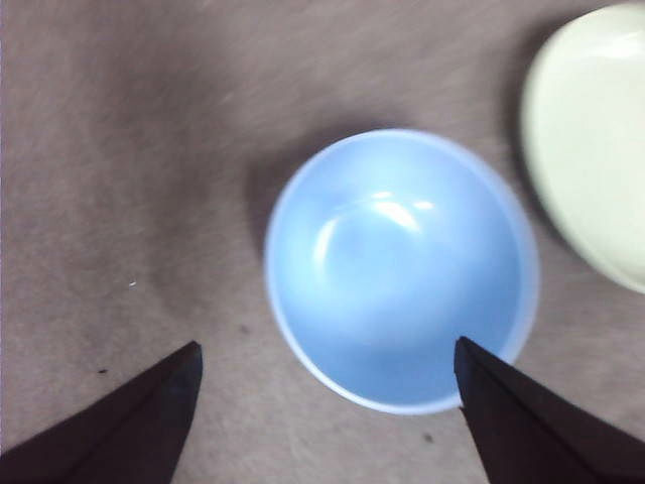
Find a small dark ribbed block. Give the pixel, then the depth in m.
I'd need a view that shows the small dark ribbed block, and this one doesn't.

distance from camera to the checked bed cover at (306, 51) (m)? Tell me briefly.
There isn't a checked bed cover in this view.

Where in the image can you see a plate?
(595, 142)

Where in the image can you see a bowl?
(402, 267)

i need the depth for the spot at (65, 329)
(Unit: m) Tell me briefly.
Roughly 0.236 m from the viewpoint.

